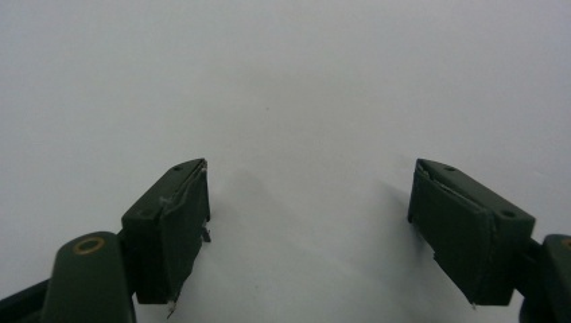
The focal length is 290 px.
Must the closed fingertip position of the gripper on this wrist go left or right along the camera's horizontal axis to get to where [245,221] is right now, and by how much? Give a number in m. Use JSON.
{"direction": "left", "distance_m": 0.023}

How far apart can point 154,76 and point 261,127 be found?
6.0cm

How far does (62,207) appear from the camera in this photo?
0.108 meters

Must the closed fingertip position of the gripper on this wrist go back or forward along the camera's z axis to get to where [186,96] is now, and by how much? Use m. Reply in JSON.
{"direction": "forward", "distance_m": 0.021}

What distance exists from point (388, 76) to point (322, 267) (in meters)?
0.097

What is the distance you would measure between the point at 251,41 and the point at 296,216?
9.7cm

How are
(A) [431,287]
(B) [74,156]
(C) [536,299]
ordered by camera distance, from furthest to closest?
(B) [74,156], (A) [431,287], (C) [536,299]

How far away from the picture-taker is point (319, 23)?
0.160m

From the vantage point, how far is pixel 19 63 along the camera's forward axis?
0.468ft

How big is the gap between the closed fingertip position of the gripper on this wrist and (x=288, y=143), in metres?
0.019

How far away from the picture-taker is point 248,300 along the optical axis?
95 mm

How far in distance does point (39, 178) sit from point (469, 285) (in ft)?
0.486

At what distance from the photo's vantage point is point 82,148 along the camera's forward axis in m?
0.120

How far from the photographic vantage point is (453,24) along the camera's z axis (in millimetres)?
163

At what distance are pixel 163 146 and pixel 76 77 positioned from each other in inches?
2.47

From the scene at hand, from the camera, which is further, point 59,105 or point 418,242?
point 59,105

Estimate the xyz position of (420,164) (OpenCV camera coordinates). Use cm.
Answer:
(4.1, 0.1, 8.9)

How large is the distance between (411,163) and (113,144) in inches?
4.85

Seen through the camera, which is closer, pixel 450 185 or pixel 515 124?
pixel 450 185

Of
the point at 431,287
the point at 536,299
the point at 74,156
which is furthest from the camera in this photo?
the point at 74,156

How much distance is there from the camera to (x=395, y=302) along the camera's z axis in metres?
0.096

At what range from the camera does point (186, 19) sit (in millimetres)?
161

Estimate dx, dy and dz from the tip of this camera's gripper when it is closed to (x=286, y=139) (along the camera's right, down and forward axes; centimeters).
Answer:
(-0.8, -1.6, 1.1)

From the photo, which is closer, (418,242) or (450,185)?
(450,185)

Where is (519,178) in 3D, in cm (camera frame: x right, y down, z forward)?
(9.5, 0.7, 11.8)

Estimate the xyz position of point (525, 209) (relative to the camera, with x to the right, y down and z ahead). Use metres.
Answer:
(0.093, 0.019, 0.112)

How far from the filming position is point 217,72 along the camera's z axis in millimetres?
141
